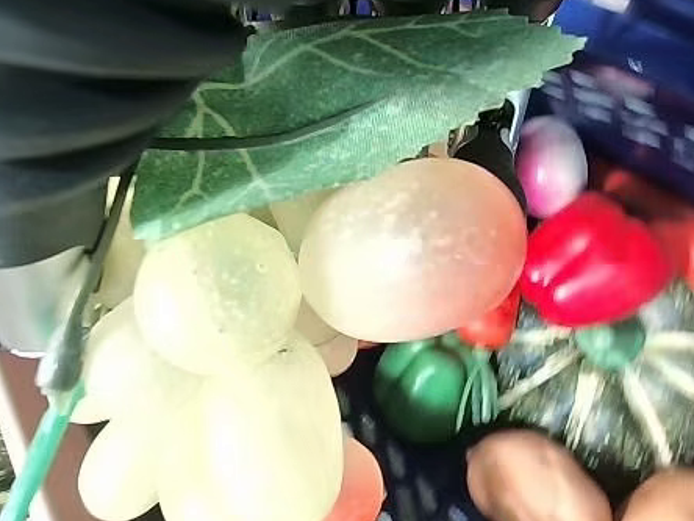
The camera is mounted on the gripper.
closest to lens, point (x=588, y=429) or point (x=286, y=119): Point (x=286, y=119)
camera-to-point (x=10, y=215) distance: 6.1 cm
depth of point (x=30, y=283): 7.5 cm
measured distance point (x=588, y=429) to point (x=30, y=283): 37.8 cm
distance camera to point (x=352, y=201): 8.3 cm
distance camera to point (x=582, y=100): 28.5 cm
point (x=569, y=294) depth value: 32.7 cm
